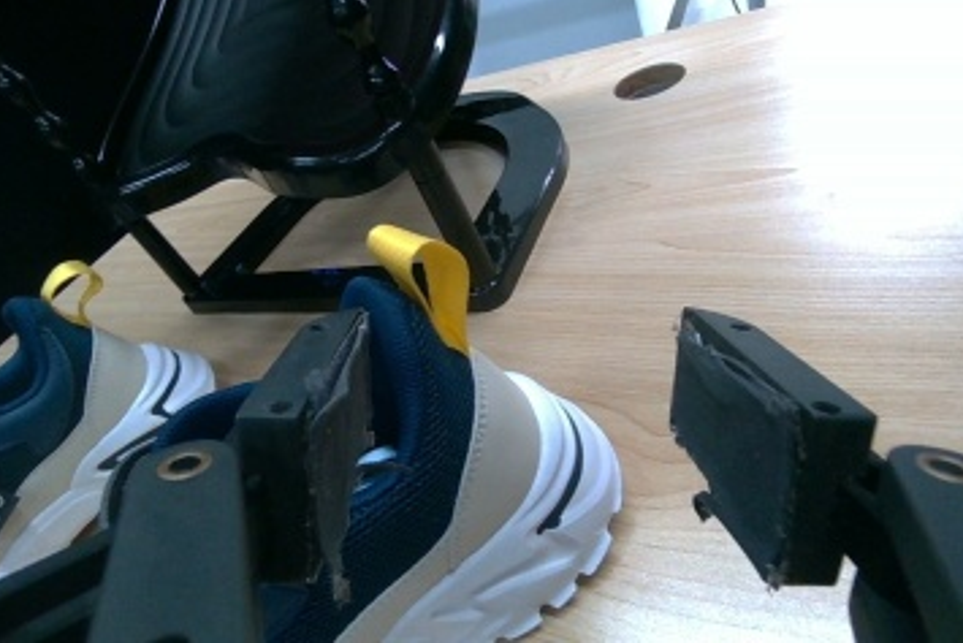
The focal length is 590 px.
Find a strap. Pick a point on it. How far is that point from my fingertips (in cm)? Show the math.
Where the fingertips would meet: at (516, 361), depth ≈ 11.2 cm
Strap: at (397, 245), depth ≈ 14.7 cm
Ahead = object depth − fingertip depth = 14.7 − 11.2 = 3.5 cm
Right of the fingertips ≈ -2.7 cm
Down from the fingertips ≈ -2.6 cm
Total distance = √(ahead² + right² + down²) = √(3.5² + (-2.7)² + (-2.6)²) = 5.1 cm
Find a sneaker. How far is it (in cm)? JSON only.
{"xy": [17, 435], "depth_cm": 25.9}
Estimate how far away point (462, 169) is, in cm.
42.8
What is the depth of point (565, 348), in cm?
26.2
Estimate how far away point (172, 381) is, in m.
0.311
